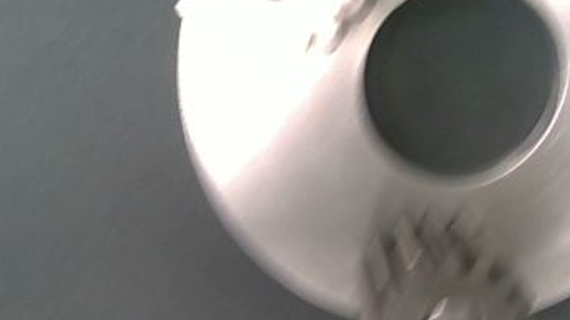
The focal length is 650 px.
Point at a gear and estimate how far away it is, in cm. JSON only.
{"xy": [443, 317], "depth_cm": 15.1}
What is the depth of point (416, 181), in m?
0.172
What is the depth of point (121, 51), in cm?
16.0
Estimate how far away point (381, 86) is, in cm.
16.4
